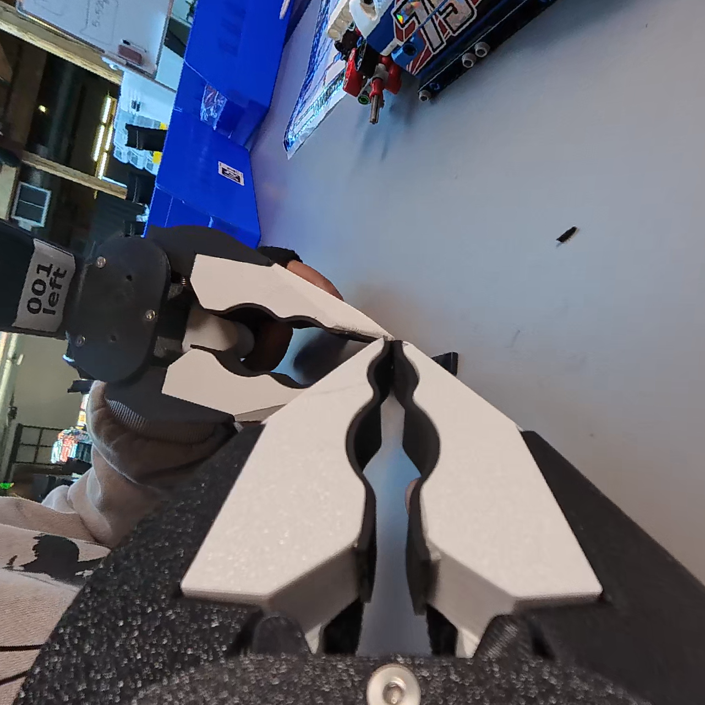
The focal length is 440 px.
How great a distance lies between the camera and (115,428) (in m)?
0.278

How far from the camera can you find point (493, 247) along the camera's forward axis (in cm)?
15.6

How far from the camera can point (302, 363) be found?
0.294m

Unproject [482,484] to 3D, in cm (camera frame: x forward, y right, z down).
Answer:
(7.8, 2.4, 2.5)

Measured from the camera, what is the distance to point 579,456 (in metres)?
0.107

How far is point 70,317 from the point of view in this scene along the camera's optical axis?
239 millimetres

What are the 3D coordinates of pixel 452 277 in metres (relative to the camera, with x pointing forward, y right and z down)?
(0.174, 0.040, -0.029)

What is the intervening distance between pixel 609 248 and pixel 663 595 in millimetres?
88

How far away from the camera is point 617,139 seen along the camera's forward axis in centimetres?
12.0

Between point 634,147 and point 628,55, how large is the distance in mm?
31

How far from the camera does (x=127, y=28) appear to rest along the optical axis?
2636 millimetres

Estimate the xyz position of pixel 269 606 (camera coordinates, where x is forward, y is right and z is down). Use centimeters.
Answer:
(6.2, -1.1, 3.6)

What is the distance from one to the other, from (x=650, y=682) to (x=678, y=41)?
0.143 m

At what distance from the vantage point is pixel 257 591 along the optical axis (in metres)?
0.063

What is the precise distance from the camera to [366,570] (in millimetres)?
73
